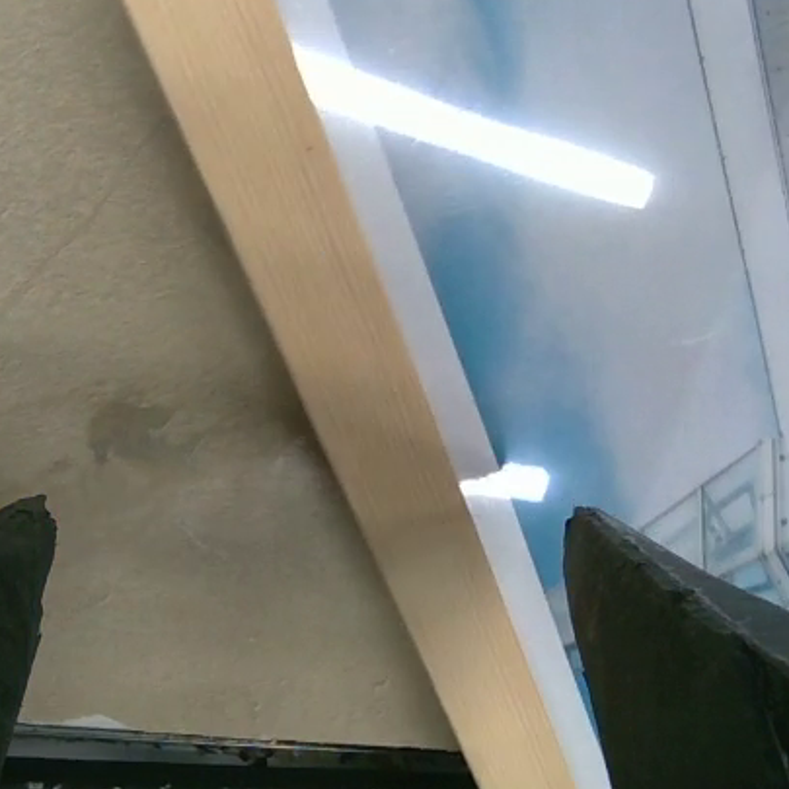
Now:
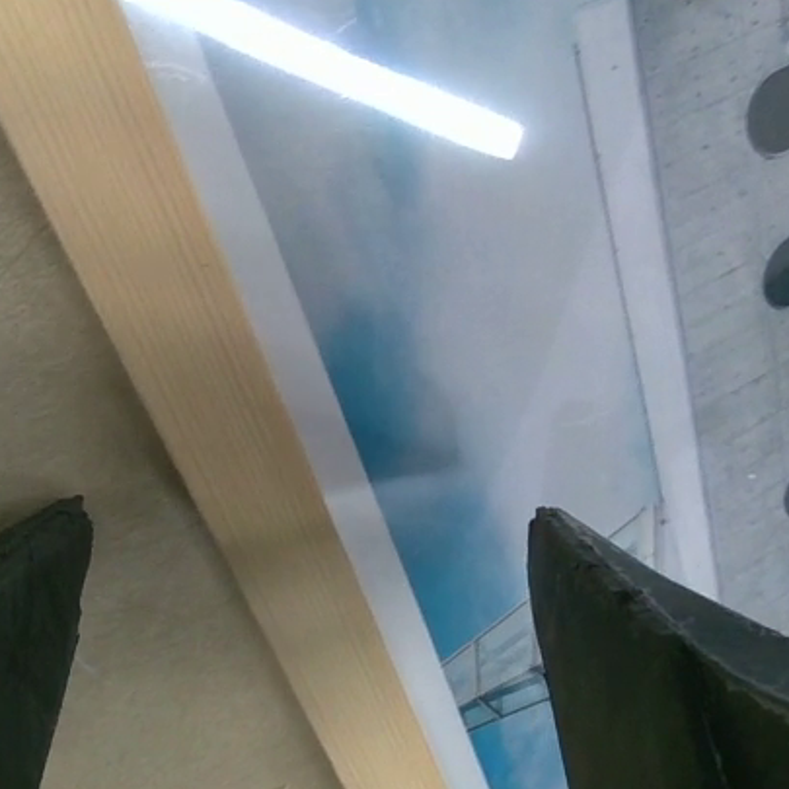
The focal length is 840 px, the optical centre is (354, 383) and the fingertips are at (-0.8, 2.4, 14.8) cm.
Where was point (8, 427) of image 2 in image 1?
[132, 305]
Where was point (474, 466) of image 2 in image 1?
[578, 384]
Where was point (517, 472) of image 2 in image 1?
[622, 394]
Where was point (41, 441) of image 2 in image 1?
[159, 322]
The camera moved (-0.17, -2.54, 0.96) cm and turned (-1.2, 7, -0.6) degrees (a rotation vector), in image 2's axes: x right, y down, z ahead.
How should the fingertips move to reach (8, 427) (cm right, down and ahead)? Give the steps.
In image 1: (132, 305)
Lens distortion: small
Without the rotation = (132, 305) rotated by (1.2, -7, 0.6) degrees = (18, 281)
Parallax in y = 281 - 427 = -146 px
Pixels from centre = 281 - 383 = -102 px
Depth = (focal length × move down - pixels from centre × move ahead) / parallax = (840 × (-2.54) - (-102) × 0.96) / (-146) = (-2133.6 - (-97.92)) / (-146) = -2035.68 / (-146) = 13.9 cm
Right of the camera = (x - centre x) × depth / focal length = (8 - 354) × 13.9 / 840 = -5.7 cm
Down from the camera = (y - centre y) × depth / focal length = (427 - 383) × 13.9 / 840 = 0.7 cm
Offset = (right, down, depth) - fingertips = (-5.7, 0.7, 13.9) - (-0.8, 2.4, 14.8) = (-4.9, -1.7, -0.9) cm
Would the fingertips close on that exact spot? maybe
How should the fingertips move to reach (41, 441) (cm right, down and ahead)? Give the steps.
In image 1: (159, 322)
Lens distortion: small
Without the rotation = (159, 322) rotated by (1.2, -7, 0.6) degrees = (47, 299)
Parallax in y = 299 - 441 = -142 px
Pixels from centre = 299 - 383 = -84 px
Depth = (focal length × move down - pixels from centre × move ahead) / parallax = (840 × (-2.54) - (-84) × 0.96) / (-142) = (-2133.6 - (-80.64)) / (-142) = -2052.96 / (-142) = 14.5 cm
Right of the camera = (x - centre x) × depth / focal length = (41 - 354) × 14.5 / 840 = -5.4 cm
Down from the camera = (y - centre y) × depth / focal length = (441 - 383) × 14.5 / 840 = 1.0 cm
Offset = (right, down, depth) - fingertips = (-5.4, 1.0, 14.5) - (-0.8, 2.4, 14.8) = (-4.6, -1.4, -0.3) cm
Would the fingertips close on that exact spot? maybe
